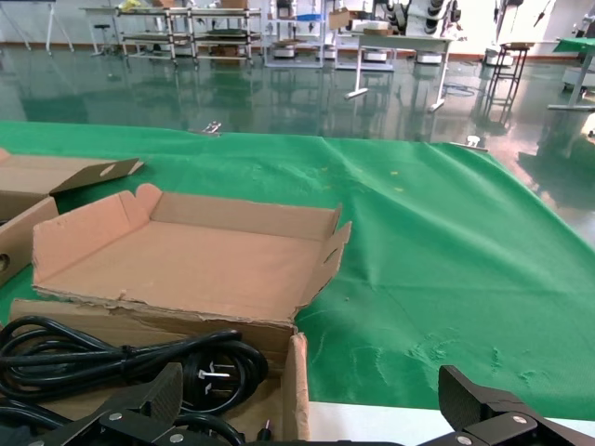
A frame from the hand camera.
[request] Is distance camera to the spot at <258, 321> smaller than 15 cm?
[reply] Nope
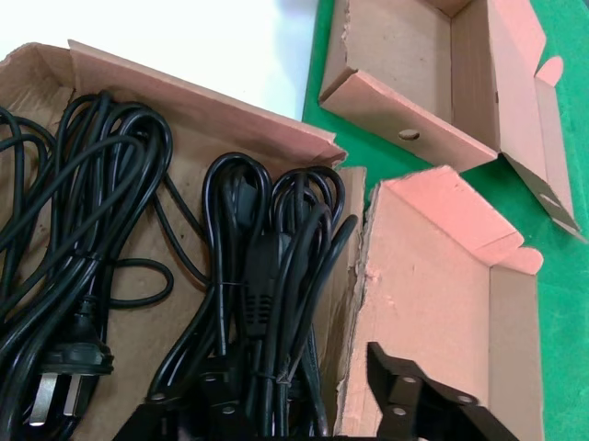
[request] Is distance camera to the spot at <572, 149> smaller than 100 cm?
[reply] Yep
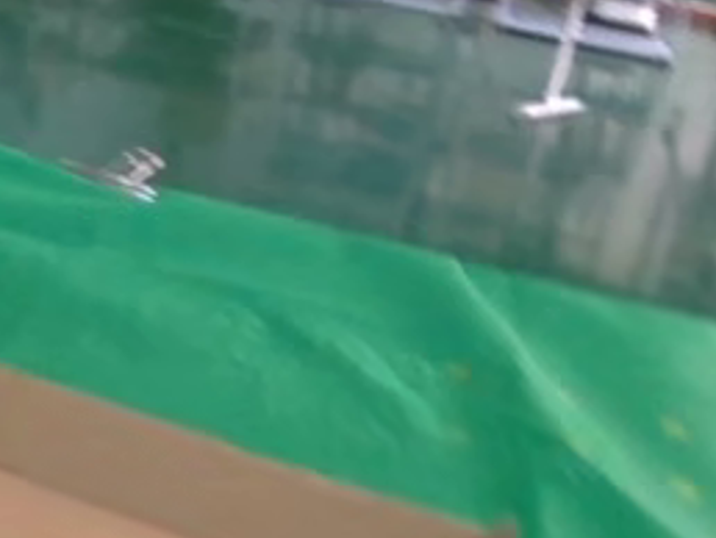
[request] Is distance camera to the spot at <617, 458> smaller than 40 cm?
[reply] Nope
